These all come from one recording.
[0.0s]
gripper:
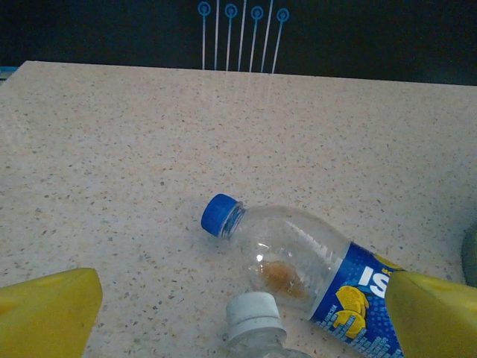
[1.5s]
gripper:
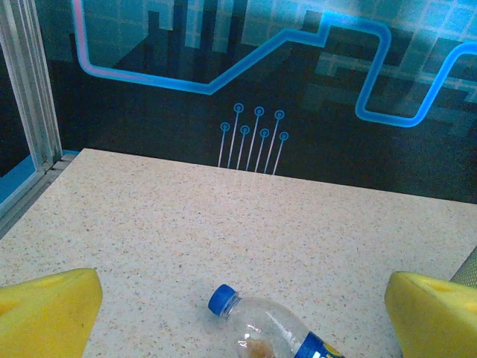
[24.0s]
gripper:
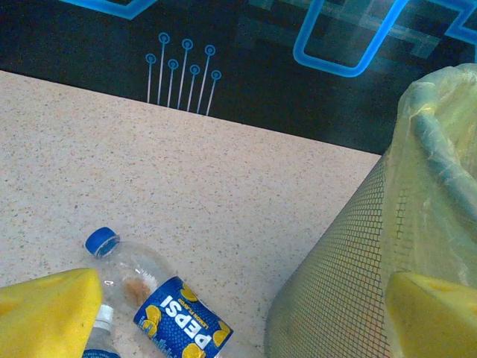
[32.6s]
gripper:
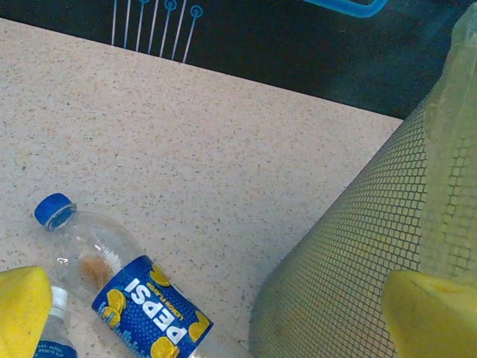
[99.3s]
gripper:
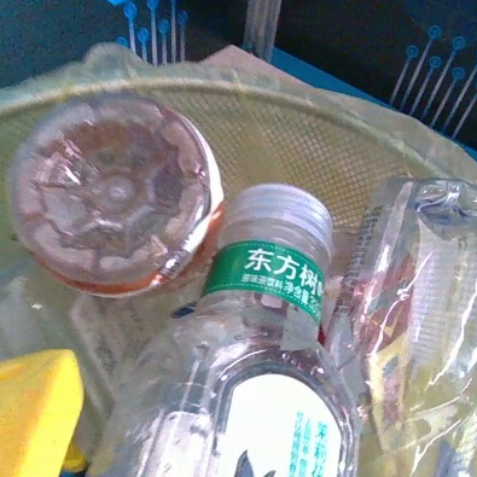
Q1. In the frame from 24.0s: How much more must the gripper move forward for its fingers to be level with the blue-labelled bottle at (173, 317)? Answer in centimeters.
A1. roughly 10.3 centimeters

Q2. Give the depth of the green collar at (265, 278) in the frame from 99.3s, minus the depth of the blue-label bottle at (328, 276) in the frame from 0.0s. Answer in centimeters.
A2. -2.4 centimeters

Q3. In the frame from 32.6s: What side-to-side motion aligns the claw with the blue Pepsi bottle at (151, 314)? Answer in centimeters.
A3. 4.5 centimeters to the left

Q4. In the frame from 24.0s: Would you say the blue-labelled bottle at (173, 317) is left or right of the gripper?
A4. left

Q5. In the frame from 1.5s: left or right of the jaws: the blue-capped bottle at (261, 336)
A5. right

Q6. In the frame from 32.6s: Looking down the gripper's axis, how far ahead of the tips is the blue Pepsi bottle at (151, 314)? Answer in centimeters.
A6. roughly 9.6 centimeters

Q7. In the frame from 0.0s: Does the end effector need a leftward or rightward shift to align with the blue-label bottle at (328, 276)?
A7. right

